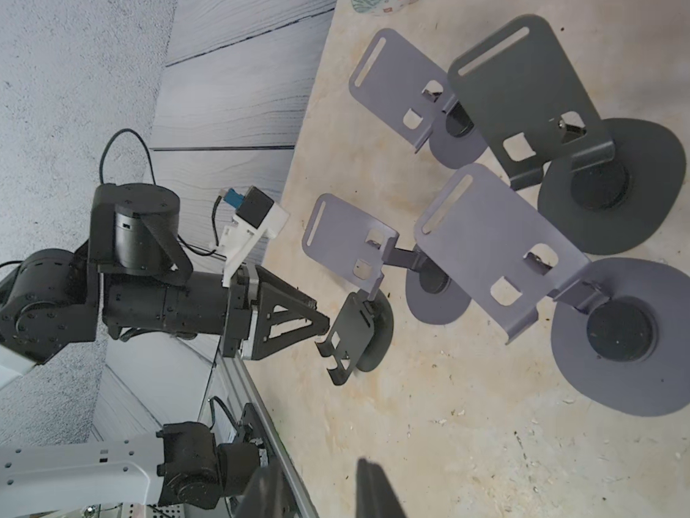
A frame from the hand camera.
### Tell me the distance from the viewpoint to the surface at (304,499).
Close to 502 millimetres.

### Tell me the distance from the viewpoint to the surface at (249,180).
Close to 735 millimetres.

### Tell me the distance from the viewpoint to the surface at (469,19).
Close to 398 millimetres.

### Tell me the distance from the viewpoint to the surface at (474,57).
Close to 222 millimetres.

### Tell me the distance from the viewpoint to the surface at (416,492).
Close to 365 millimetres.

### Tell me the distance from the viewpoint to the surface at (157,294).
Close to 352 millimetres.

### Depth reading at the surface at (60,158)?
That's 591 millimetres.

